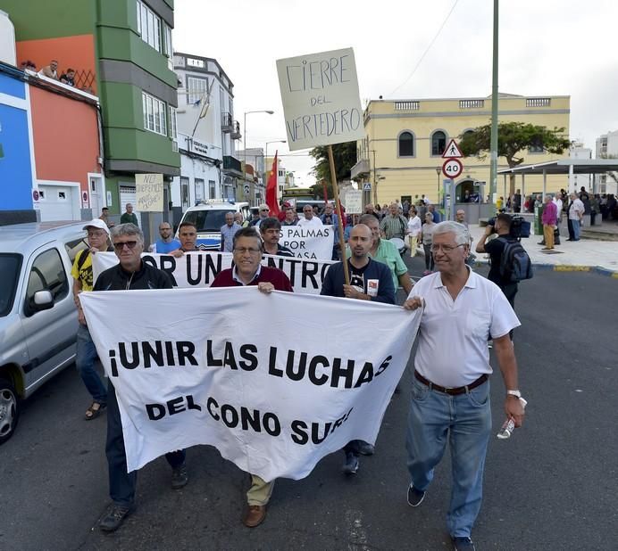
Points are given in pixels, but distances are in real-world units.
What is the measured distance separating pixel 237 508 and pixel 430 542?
49.8 inches

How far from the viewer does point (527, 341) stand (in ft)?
26.1

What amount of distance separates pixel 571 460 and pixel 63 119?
18.4m

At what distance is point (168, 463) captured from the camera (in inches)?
174

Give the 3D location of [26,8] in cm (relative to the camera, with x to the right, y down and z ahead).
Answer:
(-1038, -983, 2103)

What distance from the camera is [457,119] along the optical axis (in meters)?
52.2

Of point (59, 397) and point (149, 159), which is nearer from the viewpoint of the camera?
point (59, 397)

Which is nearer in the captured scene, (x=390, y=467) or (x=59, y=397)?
(x=390, y=467)

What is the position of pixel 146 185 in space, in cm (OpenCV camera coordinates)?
(-317, -175, 1119)

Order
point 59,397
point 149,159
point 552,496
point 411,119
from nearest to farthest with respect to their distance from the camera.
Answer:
point 552,496, point 59,397, point 149,159, point 411,119

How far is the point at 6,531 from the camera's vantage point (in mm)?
3602

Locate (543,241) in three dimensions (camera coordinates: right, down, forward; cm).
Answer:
(904, -133, 2208)

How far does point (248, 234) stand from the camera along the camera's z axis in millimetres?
3973

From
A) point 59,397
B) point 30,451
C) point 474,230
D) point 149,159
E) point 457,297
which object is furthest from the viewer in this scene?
point 474,230

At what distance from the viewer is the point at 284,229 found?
11289 mm

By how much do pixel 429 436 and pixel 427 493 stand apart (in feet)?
2.72

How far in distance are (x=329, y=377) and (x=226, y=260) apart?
3.57 m

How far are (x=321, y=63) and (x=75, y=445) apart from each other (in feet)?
12.4

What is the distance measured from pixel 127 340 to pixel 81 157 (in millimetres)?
17926

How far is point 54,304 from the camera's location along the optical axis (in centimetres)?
590

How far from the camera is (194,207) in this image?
59.8 ft

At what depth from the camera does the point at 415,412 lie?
3383 mm

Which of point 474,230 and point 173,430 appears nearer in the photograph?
point 173,430
